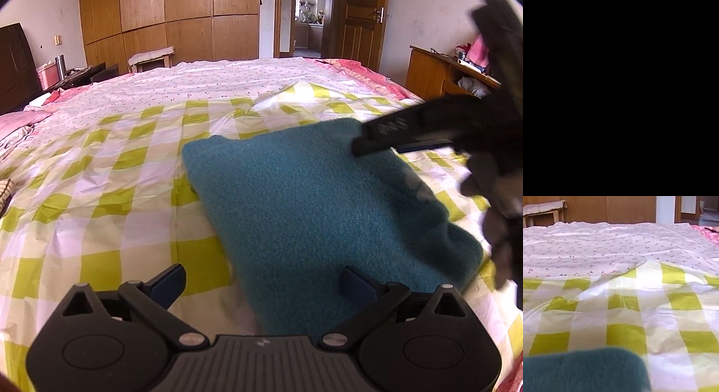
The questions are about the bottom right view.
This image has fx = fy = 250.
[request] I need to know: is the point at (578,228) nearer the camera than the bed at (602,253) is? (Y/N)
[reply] N
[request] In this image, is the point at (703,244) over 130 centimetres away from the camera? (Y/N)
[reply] N
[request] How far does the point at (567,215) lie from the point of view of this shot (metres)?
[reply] 2.155 metres
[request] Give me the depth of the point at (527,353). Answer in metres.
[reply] 0.324 metres
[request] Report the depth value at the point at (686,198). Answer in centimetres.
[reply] 366.7 centimetres
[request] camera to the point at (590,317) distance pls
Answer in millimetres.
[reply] 395 millimetres
